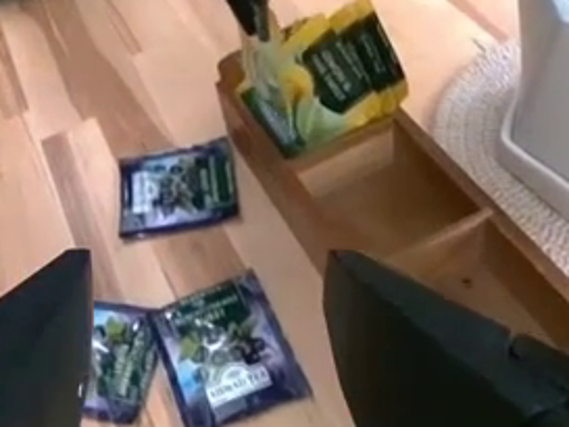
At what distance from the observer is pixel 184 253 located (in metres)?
0.402

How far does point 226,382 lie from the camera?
0.348 m

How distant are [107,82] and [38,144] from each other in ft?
0.242

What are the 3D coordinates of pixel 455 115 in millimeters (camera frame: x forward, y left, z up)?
(431, -101, 60)

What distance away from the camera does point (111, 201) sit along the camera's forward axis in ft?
1.414

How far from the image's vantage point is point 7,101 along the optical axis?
50.1 centimetres

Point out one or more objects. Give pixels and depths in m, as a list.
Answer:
- wooden tray (457,253): 0.350 m

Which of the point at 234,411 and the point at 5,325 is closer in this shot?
the point at 5,325

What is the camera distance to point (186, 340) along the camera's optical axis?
36.4cm

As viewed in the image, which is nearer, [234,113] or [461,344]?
[461,344]

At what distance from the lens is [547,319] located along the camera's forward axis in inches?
13.21

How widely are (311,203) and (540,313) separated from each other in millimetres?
115

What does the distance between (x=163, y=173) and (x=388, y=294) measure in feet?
1.173

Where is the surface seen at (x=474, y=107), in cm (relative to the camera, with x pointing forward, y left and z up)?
(43.3, -11.2, 6.6)

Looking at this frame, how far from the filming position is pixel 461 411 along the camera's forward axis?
7.4 cm

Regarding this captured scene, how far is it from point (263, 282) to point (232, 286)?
1.8 centimetres

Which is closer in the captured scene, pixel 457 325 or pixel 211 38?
pixel 457 325

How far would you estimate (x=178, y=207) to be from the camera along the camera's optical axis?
0.418 metres
